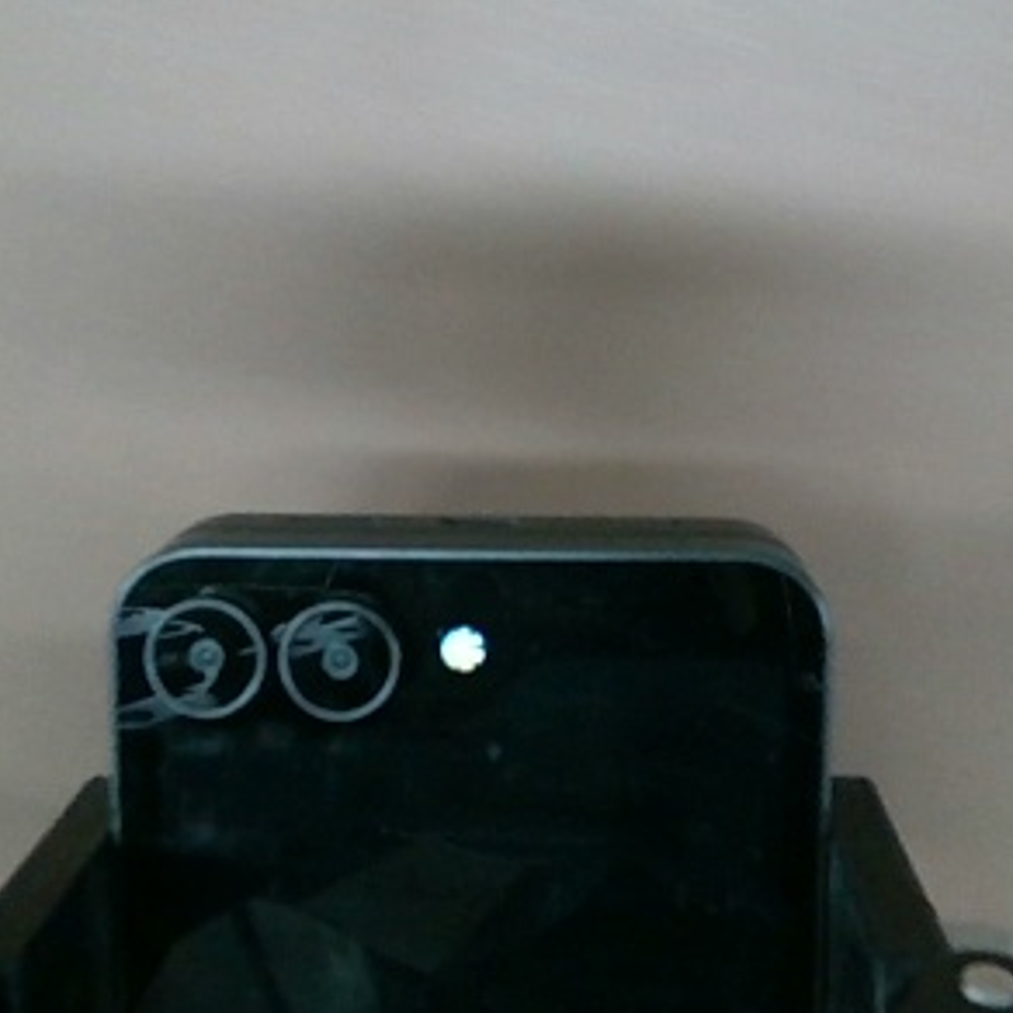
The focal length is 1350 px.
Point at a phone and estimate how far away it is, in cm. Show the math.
Location: (470, 789)
Opposite edges: (119, 827), (823, 827)
Span in pixels = 823 − 119 = 704 px
Real span ≈ 7.0 cm
Distance from the camera = focal length × real span ÷ span in pixels = 1350 × 7.0 ÷ 704 = 13.4 cm
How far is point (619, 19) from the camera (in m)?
0.206
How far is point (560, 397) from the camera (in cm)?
21.6
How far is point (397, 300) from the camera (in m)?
0.214
